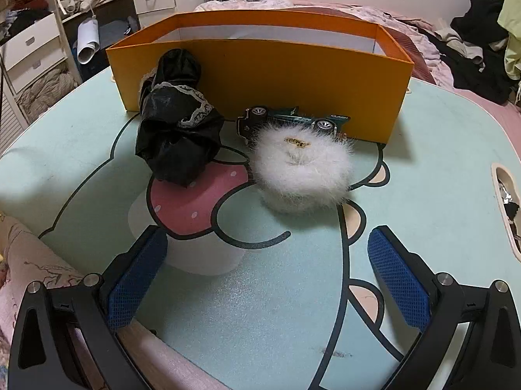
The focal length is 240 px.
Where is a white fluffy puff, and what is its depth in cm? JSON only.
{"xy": [303, 172], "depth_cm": 11.6}
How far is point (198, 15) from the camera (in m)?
0.243
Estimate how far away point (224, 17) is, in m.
0.240
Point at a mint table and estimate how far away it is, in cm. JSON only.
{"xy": [423, 210], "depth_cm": 12.3}
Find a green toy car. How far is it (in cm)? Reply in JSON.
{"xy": [295, 119], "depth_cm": 14.2}
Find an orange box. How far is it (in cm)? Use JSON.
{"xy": [260, 74], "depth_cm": 15.0}
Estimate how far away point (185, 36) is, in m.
0.261
